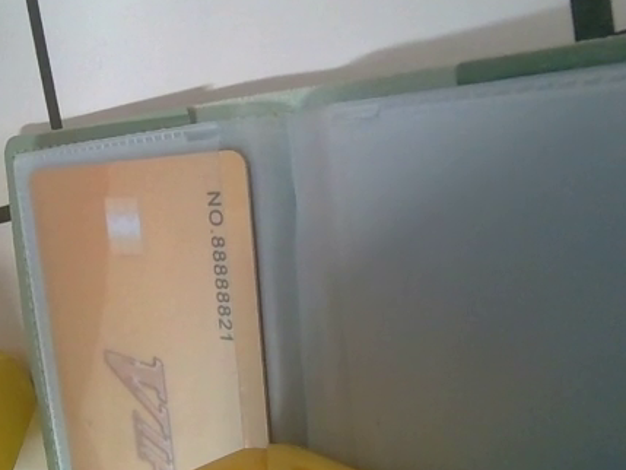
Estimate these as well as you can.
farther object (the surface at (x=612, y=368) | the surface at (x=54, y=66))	The surface at (x=54, y=66).
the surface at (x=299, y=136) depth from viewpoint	0.08 m.
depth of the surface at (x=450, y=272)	0.07 m.
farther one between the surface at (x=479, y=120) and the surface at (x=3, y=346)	The surface at (x=3, y=346).
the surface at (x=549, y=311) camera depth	0.07 m.
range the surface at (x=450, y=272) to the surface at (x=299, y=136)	0.03 m.
